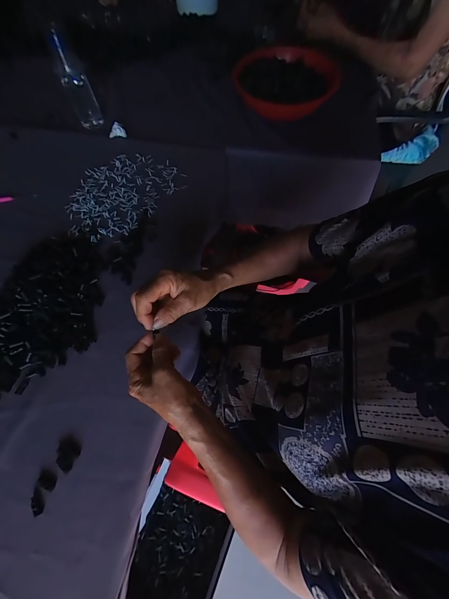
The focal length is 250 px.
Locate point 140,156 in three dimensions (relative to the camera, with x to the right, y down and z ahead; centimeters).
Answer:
(-20.0, -33.9, 59.6)

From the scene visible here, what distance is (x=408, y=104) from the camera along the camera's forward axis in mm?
686

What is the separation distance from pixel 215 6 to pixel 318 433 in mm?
1238

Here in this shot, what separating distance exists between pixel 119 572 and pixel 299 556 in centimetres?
23.2

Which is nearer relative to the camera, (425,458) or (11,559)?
(425,458)

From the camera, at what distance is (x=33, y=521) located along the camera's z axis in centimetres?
33.1

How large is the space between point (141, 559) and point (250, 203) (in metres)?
0.997

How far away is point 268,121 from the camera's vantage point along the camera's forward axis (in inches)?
24.91

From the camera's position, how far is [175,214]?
536mm

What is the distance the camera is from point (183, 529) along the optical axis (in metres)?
0.666

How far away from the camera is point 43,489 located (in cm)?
34.0

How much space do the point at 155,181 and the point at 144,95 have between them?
1.224 feet

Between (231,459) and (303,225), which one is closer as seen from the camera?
(231,459)

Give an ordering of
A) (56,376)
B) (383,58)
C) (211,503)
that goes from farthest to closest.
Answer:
(383,58) > (56,376) > (211,503)

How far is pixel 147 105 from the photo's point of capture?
741 millimetres

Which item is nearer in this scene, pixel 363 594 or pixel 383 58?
pixel 363 594

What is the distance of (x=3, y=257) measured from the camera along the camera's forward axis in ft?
1.586

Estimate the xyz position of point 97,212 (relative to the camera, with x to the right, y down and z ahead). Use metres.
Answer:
(-0.268, -0.183, 0.531)

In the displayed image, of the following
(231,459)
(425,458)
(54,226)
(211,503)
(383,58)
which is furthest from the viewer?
(383,58)

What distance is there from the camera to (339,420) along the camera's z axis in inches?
9.03

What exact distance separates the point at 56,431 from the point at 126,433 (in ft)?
0.330

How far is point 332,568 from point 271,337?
0.838 ft

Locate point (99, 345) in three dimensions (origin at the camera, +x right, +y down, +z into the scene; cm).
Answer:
(-20.8, 7.6, 41.7)
